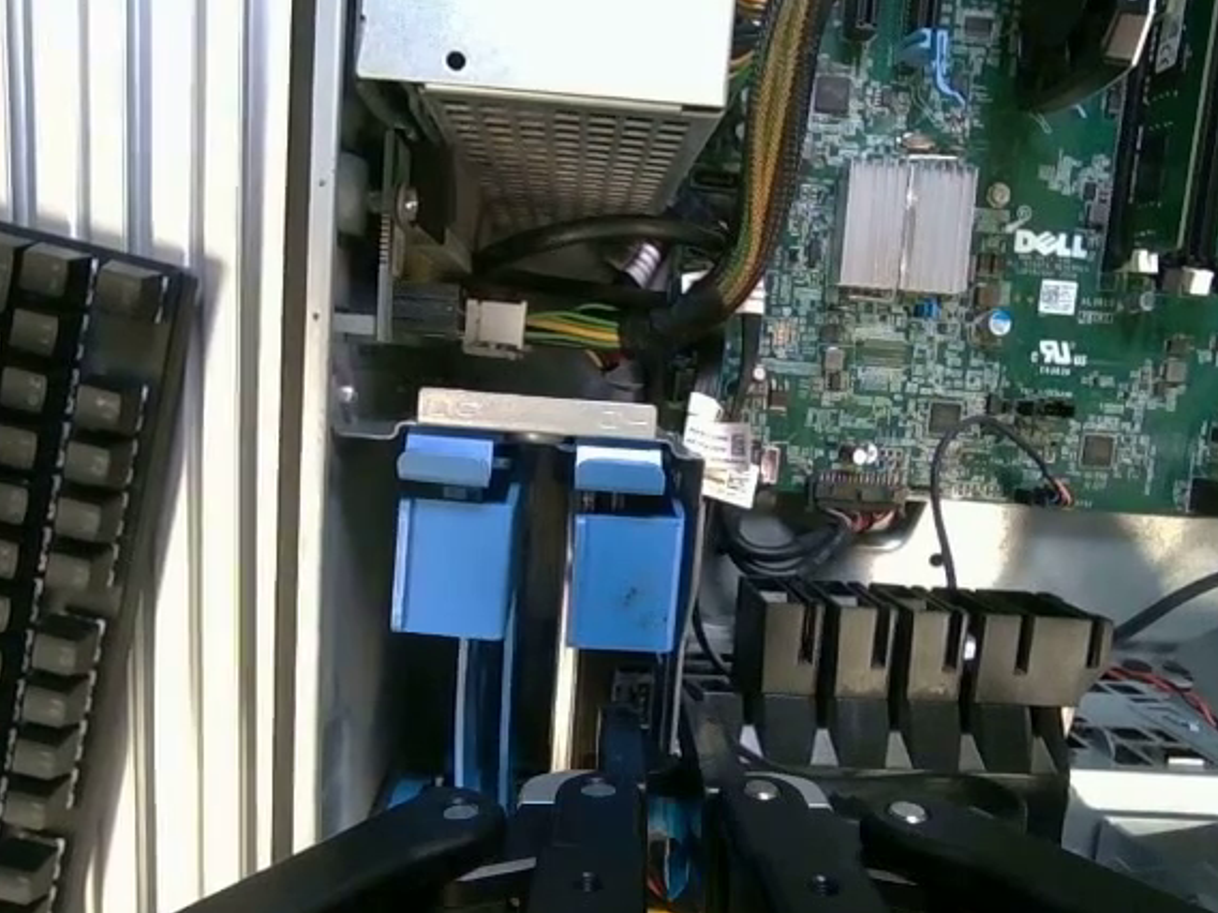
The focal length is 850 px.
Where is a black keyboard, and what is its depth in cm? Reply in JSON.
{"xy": [48, 341], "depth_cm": 27.3}
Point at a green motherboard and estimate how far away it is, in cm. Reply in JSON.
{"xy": [1144, 384], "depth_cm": 30.2}
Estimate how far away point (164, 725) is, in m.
0.332
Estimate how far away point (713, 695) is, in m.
0.232
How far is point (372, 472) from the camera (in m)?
0.165
